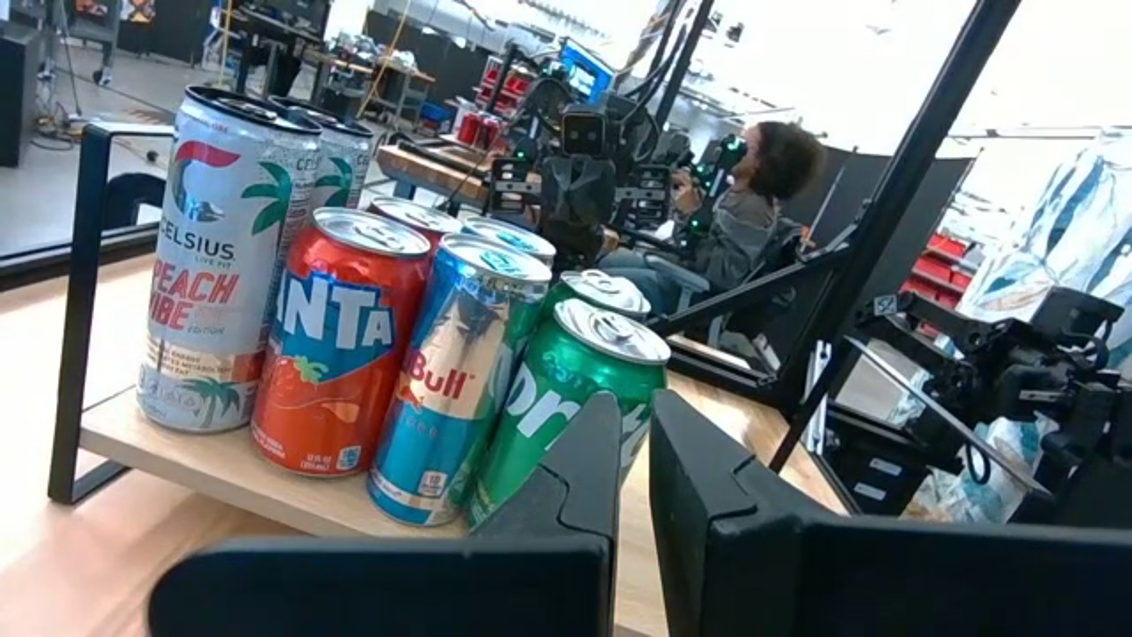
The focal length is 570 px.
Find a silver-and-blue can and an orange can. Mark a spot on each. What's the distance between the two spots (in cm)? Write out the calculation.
Silver-and-blue can: at (485, 292), depth ≈ 24.6 cm
Orange can: at (351, 289), depth ≈ 23.7 cm
Offset in the image plane ≈ 5.5 cm
Depth offset = 24.6 − 23.7 = 0.9 cm
Straight-line distance = √(offset in the image plane² + depth offset²) = √(5.5² + 0.9²) = 5.6 cm
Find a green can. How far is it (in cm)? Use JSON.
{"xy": [595, 353], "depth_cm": 25.5}
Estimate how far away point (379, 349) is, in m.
0.254
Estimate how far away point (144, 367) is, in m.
0.276
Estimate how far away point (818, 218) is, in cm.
385.2
